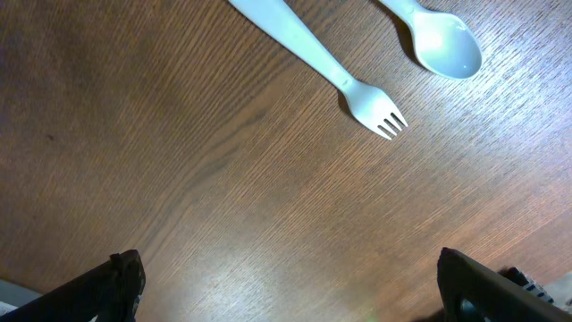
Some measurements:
[INFO] relative depth the spot at pixel (263, 290) wrt the spot at pixel (29, 94) (m): 0.110
[INFO] deeper of the spot at pixel (23, 220) and the spot at pixel (365, 20): spot at pixel (23, 220)
[INFO] distance the spot at pixel (365, 39) to the spot at pixel (286, 109) (m): 0.071
[INFO] point-to-point distance the spot at pixel (23, 220)–the spot at pixel (263, 290) (m): 0.227
[INFO] camera-to-spot at pixel (365, 39) distance (m): 0.191
[INFO] lens-to-spot at pixel (407, 78) distance (m): 0.205
[INFO] Distance (the spot at pixel (365, 20), the spot at pixel (29, 94)) (m): 0.231
